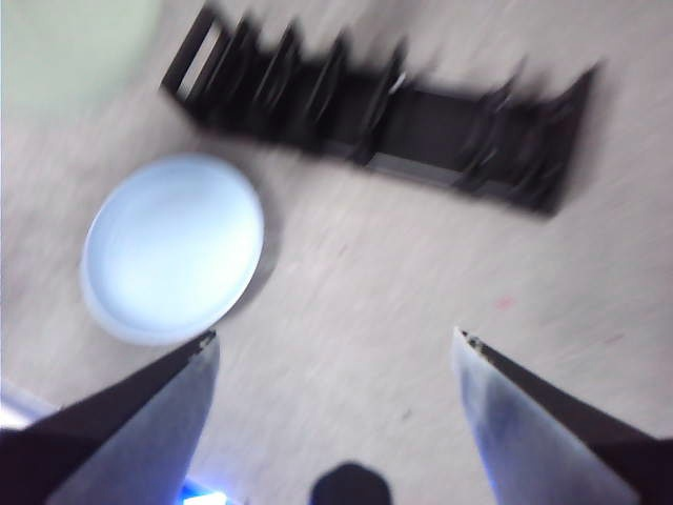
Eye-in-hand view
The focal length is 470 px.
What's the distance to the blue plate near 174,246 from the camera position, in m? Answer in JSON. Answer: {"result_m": 0.511}
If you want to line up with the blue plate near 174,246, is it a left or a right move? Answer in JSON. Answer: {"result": "left"}
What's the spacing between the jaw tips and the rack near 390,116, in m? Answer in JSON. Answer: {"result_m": 0.415}
